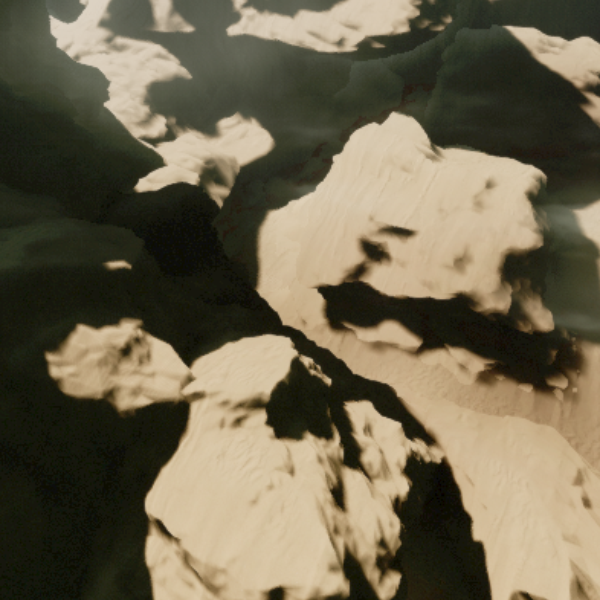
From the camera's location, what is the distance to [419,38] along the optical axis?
1529 inches

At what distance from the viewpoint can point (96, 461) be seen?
1672cm

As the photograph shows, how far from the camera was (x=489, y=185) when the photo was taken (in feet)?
104

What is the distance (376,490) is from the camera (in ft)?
54.1

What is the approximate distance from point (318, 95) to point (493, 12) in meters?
31.2

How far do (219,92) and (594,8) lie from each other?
164 ft

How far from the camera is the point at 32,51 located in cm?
2662

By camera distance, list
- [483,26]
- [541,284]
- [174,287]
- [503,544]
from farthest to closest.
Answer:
[483,26], [541,284], [174,287], [503,544]

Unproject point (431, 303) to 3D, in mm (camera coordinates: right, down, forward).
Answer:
(8082, -32, 30761)

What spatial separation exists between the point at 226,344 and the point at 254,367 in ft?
6.51

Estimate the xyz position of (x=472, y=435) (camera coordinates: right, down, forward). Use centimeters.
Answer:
(745, 569, 2239)

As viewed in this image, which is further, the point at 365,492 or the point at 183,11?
the point at 183,11

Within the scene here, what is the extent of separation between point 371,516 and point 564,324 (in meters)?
20.5

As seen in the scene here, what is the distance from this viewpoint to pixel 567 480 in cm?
2047

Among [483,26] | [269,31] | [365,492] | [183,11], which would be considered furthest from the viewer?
[483,26]

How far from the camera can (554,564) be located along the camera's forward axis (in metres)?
17.4

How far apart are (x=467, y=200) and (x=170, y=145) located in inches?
993

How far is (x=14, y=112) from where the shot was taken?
23530 millimetres

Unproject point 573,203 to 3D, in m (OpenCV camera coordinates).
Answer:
(21.53, -7.83, 38.62)

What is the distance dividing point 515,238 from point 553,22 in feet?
164

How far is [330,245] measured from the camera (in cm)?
3217

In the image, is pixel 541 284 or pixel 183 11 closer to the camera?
pixel 541 284

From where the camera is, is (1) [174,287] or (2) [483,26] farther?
(2) [483,26]
